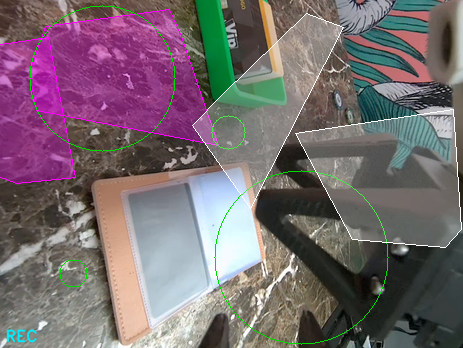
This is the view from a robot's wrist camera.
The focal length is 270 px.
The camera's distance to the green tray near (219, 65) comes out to 0.262 m.
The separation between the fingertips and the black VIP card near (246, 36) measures 0.265 m.
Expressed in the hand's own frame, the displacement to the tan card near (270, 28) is 0.015 m to the right, 0.092 m up and 0.293 m forward.
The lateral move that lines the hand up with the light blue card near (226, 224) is 0.031 m to the left.
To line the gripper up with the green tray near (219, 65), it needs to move 0.039 m to the left.
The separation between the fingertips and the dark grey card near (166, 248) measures 0.134 m.
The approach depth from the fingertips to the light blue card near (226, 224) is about 0.145 m.
